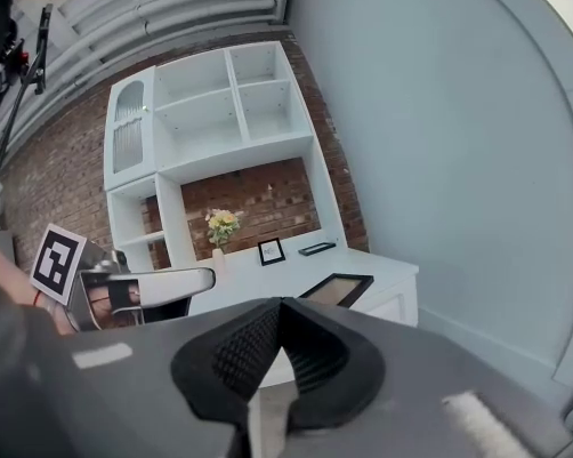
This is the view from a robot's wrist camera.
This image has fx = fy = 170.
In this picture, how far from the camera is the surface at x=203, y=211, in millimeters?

About 911 mm.

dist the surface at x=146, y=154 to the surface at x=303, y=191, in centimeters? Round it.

About 81 cm.

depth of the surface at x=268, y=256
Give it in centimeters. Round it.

About 80 cm.

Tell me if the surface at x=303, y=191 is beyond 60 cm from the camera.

Yep.

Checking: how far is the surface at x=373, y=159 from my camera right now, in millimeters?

About 792 mm.

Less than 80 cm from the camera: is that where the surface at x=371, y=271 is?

Yep.

